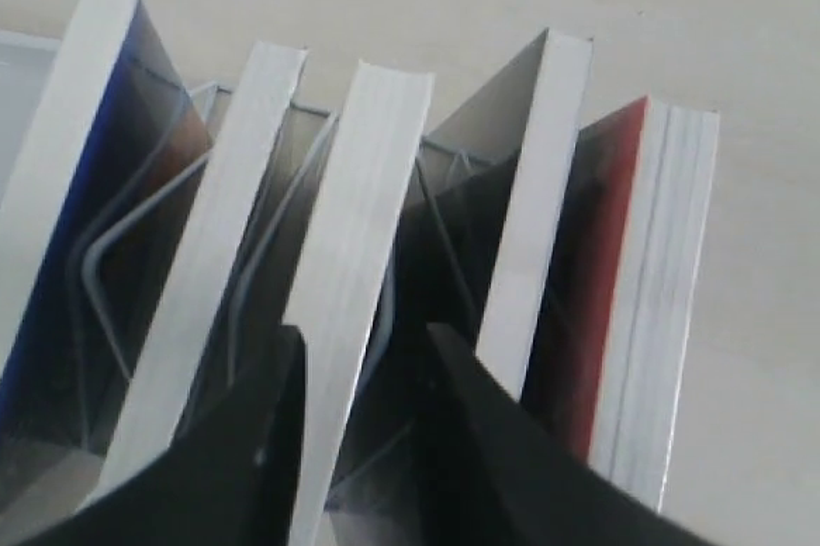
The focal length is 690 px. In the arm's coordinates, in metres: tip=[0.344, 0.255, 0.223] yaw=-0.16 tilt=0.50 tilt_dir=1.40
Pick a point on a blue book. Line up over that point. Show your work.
Blue book: pixel (47, 237)
Going straight down, the gripper lands at: (363, 368)
Offset right in the image ≈ -0.065 m
Offset up in the image ≈ 0.025 m
Image right, in the arm's axes = (cos(yaw), sin(yaw)) = (cos(-0.16), sin(-0.16)) = (0.987, -0.159)
Image up, in the arm's axes = (-sin(yaw), cos(yaw)) = (0.159, 0.987)
Move = offset right * image right + offset up * image up = -0.065 * (0.987, -0.159) + 0.025 * (0.159, 0.987) = (-0.060, 0.035) m
Target = tip + move = (0.344, 0.255) + (-0.060, 0.035) = (0.284, 0.290) m
Distance to move = sqrt((-0.060)^2 + 0.035^2) = 0.069 m
Lined up before moving (within 0.02 m)? 0.069 >= 0.02, so no
